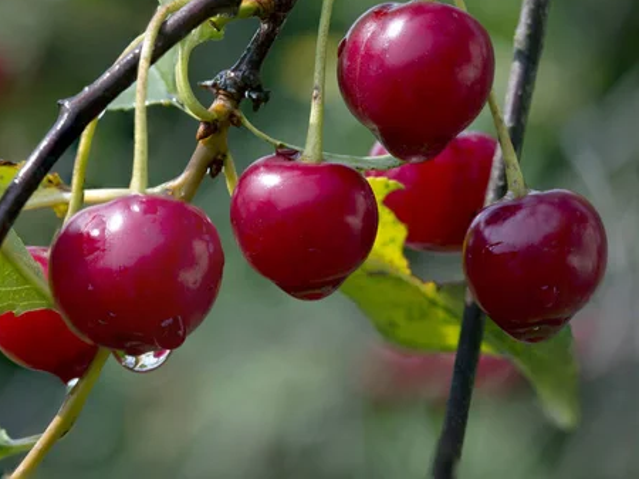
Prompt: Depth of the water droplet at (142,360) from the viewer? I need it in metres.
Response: 0.230 m

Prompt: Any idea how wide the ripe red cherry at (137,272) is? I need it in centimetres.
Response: 1.8 cm

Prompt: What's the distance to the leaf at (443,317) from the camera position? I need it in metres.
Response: 0.271 m

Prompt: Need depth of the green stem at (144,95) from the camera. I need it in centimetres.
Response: 19.5 cm

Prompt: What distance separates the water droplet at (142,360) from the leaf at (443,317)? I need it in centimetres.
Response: 5.9 cm

